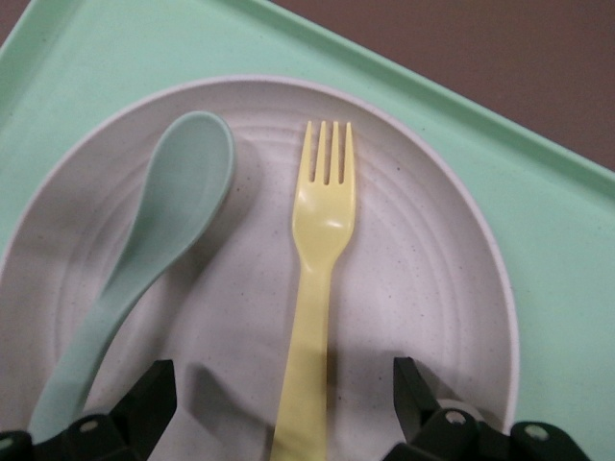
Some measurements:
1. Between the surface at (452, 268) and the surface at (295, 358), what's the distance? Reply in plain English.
Straight-line distance, the surface at (452, 268) to the surface at (295, 358): 7.3 cm.
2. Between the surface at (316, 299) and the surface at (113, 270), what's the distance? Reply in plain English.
Straight-line distance, the surface at (316, 299) to the surface at (113, 270): 8.1 cm.
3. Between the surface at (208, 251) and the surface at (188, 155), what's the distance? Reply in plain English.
Straight-line distance, the surface at (208, 251) to the surface at (188, 155): 4.2 cm.
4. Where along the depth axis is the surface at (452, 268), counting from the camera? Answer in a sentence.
The surface at (452, 268) has a depth from the camera of 15.1 cm.
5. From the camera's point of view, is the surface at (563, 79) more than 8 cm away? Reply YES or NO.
YES.
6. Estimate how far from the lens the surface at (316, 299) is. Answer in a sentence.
The image puts the surface at (316, 299) at a depth of 15.0 cm.
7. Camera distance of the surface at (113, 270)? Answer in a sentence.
The distance from the camera to the surface at (113, 270) comes out to 14.5 cm.
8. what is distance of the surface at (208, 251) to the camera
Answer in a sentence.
The surface at (208, 251) lies at roughly 16.3 cm from the camera.
